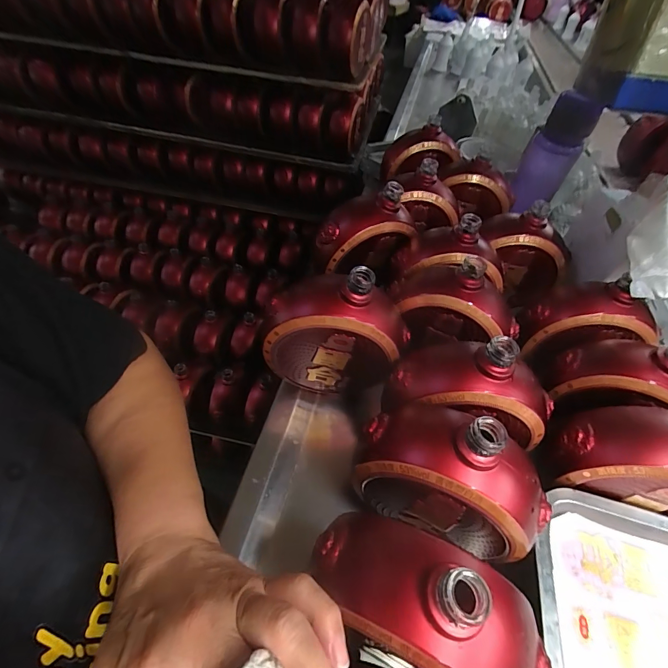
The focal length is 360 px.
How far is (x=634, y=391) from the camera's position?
0.319m

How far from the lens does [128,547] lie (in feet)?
0.710

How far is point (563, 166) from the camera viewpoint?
0.556 m

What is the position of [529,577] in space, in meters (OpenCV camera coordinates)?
(0.138, 0.171, 0.255)

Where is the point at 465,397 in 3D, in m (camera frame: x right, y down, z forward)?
(0.101, 0.049, 0.277)

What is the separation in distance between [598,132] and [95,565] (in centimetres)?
125.8

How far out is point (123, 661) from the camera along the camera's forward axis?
0.156m

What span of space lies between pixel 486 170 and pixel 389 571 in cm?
53.2

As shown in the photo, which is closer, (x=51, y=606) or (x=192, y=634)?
(x=192, y=634)

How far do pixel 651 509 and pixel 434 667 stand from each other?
240 millimetres

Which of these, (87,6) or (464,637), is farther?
(87,6)

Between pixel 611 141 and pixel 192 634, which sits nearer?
pixel 192 634

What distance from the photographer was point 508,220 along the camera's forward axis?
464 millimetres

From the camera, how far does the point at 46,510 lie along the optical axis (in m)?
0.196

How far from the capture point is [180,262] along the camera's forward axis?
37.92 inches

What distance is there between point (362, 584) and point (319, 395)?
22.2cm

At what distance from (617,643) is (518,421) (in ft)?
0.514

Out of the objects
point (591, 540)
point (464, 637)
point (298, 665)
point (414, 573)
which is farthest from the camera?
point (591, 540)

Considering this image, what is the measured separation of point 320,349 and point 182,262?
30.27 inches

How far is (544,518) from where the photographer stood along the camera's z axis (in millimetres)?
244

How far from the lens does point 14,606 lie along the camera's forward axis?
173mm

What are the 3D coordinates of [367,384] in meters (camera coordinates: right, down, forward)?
(0.035, 0.052, 0.377)

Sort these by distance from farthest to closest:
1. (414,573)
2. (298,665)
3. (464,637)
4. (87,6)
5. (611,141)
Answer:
(611,141) > (87,6) > (414,573) > (464,637) > (298,665)
